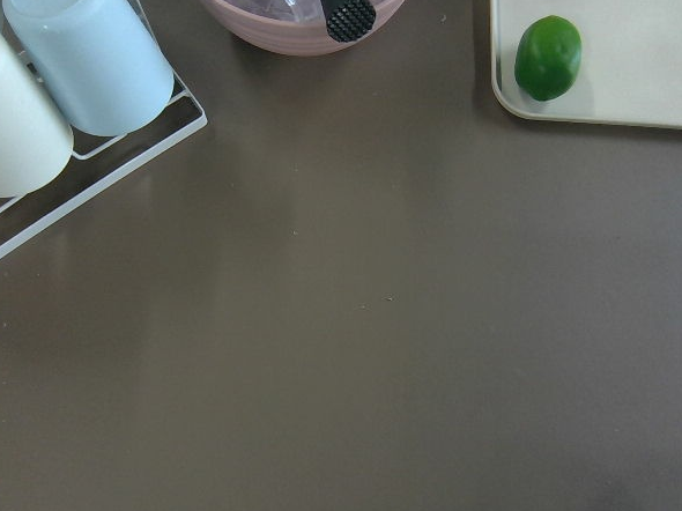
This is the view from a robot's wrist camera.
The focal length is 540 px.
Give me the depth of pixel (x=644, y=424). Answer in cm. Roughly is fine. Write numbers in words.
forty-one centimetres

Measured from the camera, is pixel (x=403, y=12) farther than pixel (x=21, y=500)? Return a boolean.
true

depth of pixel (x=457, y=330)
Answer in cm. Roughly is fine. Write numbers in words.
forty-two centimetres

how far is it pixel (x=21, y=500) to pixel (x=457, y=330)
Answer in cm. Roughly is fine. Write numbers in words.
thirty-three centimetres

